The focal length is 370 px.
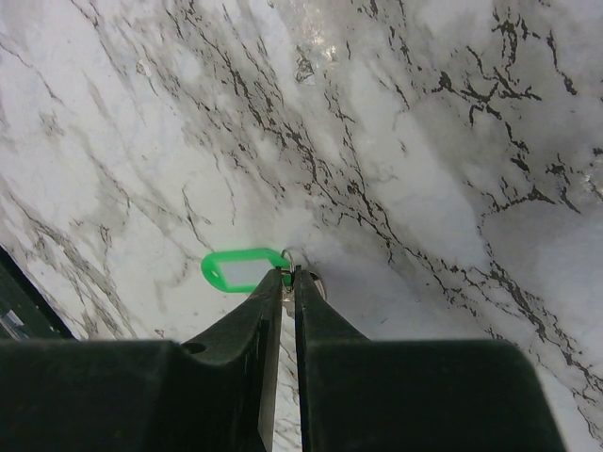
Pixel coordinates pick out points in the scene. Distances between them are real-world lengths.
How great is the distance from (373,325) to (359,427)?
12.9 cm

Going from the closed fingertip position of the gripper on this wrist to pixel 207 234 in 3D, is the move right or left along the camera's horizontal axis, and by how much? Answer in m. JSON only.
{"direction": "left", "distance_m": 0.038}

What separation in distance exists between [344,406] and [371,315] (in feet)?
0.408

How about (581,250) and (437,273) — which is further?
(437,273)

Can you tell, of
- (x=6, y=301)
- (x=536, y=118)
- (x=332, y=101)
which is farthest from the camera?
(x=6, y=301)

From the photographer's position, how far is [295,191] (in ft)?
0.457

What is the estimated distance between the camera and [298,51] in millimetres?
115

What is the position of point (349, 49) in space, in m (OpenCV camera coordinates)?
(0.013, -0.053, 0.109)

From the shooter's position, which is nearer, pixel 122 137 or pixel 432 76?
pixel 432 76

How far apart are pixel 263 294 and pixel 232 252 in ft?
0.196

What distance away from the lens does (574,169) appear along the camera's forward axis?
9.9 cm

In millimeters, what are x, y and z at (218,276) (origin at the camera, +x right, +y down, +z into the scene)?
(-42, 23, 179)

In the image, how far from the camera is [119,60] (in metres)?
0.146

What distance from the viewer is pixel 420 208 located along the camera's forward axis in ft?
0.401

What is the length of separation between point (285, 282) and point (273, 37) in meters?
0.094

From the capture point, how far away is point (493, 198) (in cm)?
11.1

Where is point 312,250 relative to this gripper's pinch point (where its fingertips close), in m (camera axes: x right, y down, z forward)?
(0.009, -0.010, 0.000)

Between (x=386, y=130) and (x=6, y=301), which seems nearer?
(x=386, y=130)

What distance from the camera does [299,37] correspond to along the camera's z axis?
0.113 meters

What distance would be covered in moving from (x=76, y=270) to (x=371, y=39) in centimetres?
22.8

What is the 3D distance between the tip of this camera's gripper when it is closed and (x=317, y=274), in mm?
13

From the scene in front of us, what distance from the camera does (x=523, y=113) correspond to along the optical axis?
9.8cm

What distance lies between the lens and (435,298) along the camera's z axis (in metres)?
0.135

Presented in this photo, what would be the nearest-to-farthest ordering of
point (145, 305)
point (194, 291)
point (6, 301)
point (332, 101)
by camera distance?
1. point (332, 101)
2. point (194, 291)
3. point (145, 305)
4. point (6, 301)

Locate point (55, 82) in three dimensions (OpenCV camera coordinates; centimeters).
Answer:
(-11.3, -6.6, 16.6)

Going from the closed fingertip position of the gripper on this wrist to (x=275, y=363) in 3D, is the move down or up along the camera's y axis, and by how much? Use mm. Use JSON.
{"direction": "down", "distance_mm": 28}

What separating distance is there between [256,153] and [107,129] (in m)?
0.078
